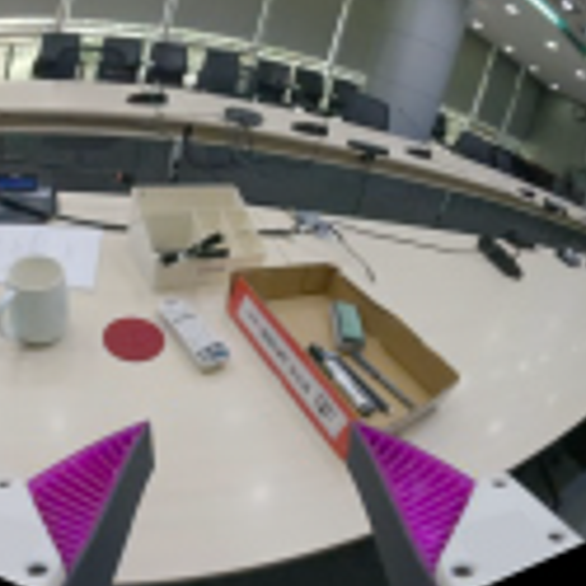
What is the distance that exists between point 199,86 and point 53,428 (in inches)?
189.36

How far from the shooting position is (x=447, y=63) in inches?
151.96

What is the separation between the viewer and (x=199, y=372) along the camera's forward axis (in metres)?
0.544

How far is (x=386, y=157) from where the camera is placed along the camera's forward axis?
7.521 feet

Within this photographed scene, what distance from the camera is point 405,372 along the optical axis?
0.671 metres

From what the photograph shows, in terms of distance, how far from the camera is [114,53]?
143.54 inches

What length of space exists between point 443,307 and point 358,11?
6.095 metres

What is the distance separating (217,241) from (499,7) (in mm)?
5826

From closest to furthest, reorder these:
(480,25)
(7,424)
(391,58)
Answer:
(7,424) → (391,58) → (480,25)

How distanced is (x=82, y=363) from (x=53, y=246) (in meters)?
0.302

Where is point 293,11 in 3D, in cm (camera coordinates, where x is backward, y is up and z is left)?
(-475.7, 392.0, -8.9)

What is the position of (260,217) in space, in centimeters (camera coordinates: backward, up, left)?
(-101.9, 18.9, 8.1)

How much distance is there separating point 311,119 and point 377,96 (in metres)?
2.102

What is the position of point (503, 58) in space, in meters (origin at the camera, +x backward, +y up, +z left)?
(-6.482, 4.657, -4.452)

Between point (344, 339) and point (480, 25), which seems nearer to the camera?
point (344, 339)

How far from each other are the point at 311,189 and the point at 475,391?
201.4cm

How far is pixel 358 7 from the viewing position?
5.102 metres

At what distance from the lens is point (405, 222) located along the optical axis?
3.095 meters

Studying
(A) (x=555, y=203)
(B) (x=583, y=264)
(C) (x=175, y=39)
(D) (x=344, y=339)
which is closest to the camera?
(D) (x=344, y=339)

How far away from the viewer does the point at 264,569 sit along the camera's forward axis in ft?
1.195

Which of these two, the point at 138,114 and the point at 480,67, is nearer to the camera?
the point at 138,114

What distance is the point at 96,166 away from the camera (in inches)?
74.84

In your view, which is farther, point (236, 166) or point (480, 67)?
point (480, 67)
